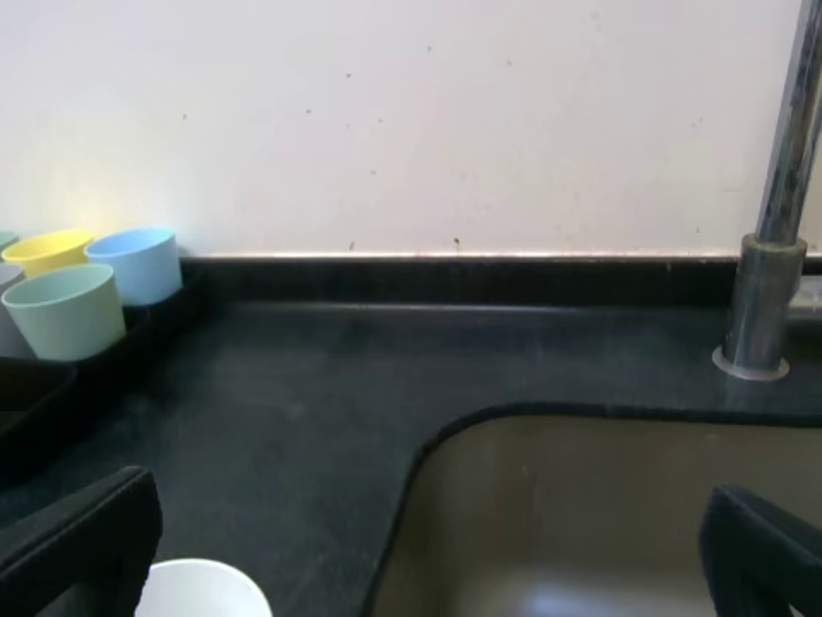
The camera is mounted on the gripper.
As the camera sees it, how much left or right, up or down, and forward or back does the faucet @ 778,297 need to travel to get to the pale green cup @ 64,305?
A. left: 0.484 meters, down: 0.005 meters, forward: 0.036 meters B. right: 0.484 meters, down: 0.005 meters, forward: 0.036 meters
A. left: 0.484 meters, down: 0.005 meters, forward: 0.036 meters

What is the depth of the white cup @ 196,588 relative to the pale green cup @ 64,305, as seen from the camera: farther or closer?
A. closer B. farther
A. closer

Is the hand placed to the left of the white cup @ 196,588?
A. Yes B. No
B. No

